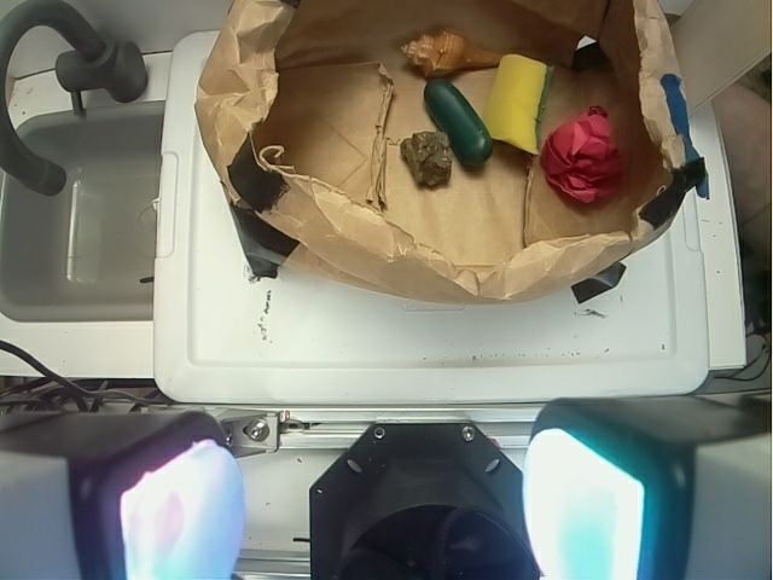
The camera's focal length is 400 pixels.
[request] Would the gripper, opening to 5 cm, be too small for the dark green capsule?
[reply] No
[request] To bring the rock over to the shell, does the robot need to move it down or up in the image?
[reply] Up
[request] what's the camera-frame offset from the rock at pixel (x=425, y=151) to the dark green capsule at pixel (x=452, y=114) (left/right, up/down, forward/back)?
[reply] Right 2.1 cm; up 3.1 cm; forward 1.1 cm
